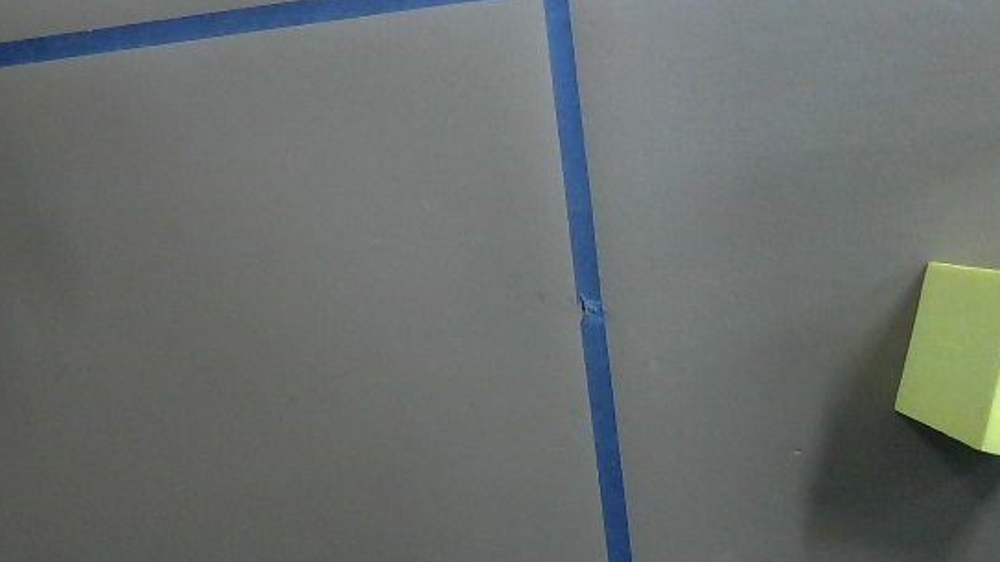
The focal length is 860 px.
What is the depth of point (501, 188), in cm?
35.0
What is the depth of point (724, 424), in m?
0.354
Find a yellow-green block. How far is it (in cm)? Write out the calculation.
Location: (953, 380)
Edges: (950, 434), (972, 268)
Size in pixels = √((972 − 950)² + (434 − 268)²) = 167 px
Physical size ≈ 6.2 cm
Distance from the camera = focal length × physical size ÷ size in pixels = 860 × 6.2 ÷ 167 = 31.9 cm
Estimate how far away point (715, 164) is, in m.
0.346
